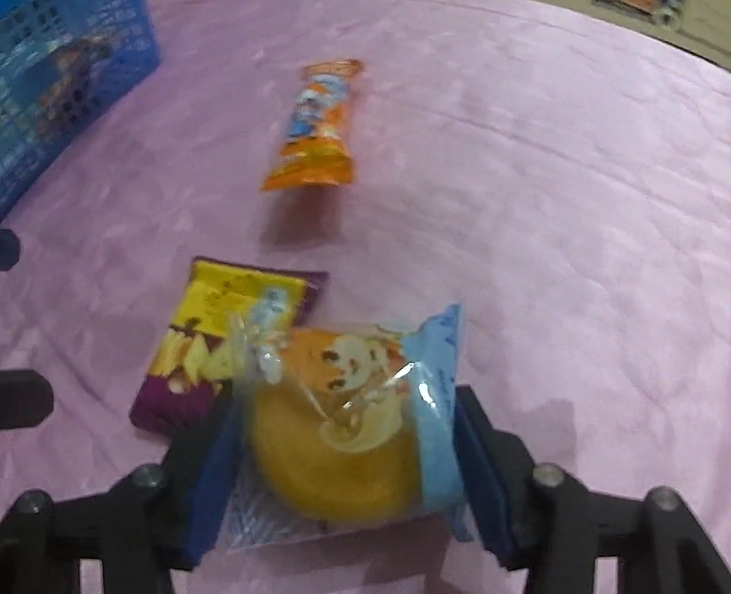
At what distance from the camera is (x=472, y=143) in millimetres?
189

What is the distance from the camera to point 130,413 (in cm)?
13.1

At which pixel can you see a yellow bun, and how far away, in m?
[338, 437], 0.091 m

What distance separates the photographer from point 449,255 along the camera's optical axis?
0.16 m

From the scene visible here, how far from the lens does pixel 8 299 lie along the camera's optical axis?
0.17 m

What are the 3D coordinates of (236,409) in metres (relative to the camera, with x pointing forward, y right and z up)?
(0.098, -0.031, -0.028)

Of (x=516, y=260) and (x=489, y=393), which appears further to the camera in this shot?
(x=516, y=260)

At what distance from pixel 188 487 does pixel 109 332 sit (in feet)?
0.38

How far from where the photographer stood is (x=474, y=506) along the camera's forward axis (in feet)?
0.26

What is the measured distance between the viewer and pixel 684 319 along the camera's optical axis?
0.13 meters

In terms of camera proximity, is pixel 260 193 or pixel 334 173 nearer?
pixel 334 173

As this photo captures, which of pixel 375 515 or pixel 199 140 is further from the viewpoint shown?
pixel 199 140

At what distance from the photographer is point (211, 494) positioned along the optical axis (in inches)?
2.98

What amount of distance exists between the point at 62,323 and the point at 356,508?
16.0 cm

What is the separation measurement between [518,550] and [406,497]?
0.03m

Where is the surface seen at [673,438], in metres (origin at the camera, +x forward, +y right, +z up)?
(0.113, 0.107, -0.049)

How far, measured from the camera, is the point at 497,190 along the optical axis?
0.17m

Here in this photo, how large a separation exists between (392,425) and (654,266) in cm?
13.3
